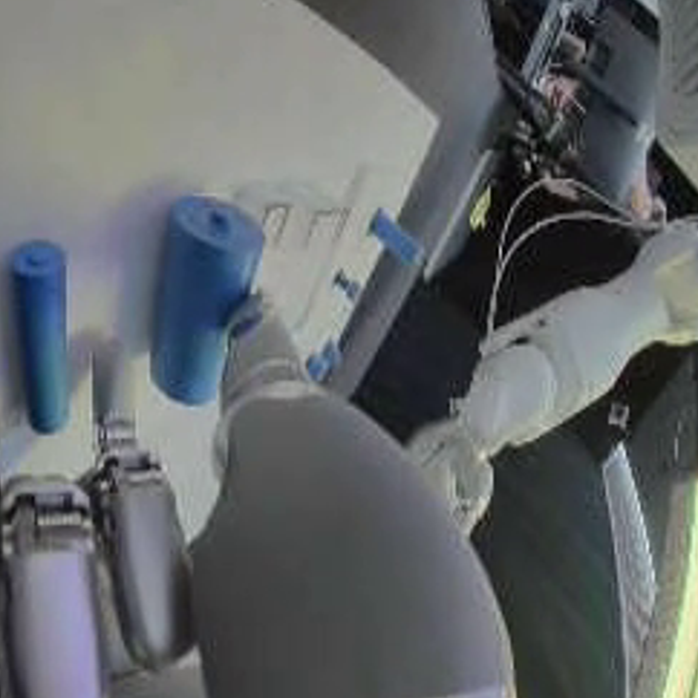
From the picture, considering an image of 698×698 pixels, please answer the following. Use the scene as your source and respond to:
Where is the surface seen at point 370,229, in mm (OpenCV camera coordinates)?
(19, -75, 311)

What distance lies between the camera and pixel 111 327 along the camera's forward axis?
0.381 feet

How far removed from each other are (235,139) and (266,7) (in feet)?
0.130

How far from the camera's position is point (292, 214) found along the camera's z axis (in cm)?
17.3

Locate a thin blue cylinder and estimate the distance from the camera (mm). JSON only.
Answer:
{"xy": [38, 333], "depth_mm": 75}

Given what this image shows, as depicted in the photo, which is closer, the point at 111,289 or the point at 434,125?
the point at 111,289

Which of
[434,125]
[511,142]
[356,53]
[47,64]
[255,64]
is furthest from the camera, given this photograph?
[511,142]

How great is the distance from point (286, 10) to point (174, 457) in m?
0.185

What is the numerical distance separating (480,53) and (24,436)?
1.641ft

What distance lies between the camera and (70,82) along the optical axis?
6.8cm

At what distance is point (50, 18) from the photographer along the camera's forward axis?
2.23 inches

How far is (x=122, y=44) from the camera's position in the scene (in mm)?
76

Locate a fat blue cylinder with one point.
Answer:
(203, 292)

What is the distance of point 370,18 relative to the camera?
0.583 feet

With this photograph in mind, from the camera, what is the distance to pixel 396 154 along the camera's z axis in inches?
11.87

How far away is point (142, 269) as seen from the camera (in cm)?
11.9

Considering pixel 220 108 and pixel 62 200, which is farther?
pixel 220 108

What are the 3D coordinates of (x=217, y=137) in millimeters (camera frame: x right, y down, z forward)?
(-41, -60, 123)

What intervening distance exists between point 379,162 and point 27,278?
247 millimetres
